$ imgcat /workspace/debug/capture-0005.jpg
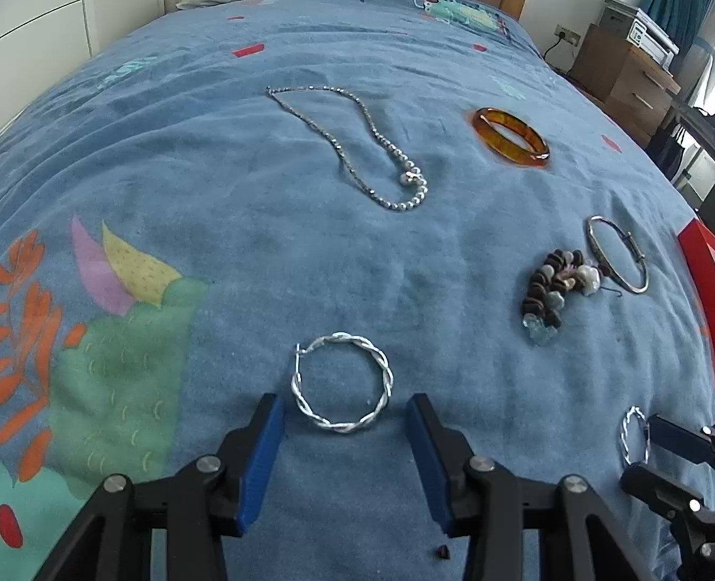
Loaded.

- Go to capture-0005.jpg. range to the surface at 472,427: 11.6 cm
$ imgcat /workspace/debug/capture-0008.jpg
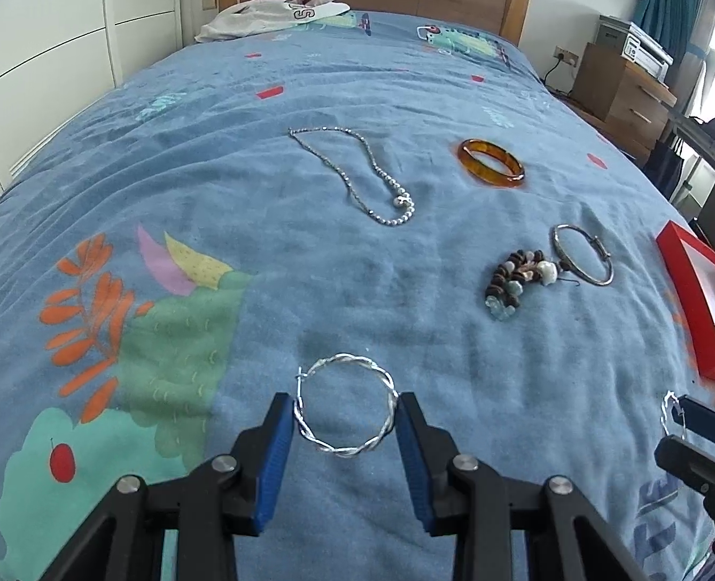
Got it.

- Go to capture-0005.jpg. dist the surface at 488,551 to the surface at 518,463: 7.8 cm
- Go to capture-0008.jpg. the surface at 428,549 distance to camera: 10.9 cm
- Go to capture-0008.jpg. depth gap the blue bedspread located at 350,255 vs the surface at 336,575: 10.6 cm
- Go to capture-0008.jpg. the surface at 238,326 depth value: 17.1 cm
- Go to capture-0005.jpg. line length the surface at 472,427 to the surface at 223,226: 14.1 cm
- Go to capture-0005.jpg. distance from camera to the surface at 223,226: 14.5 cm
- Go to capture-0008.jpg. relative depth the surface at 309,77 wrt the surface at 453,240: 21.8 cm
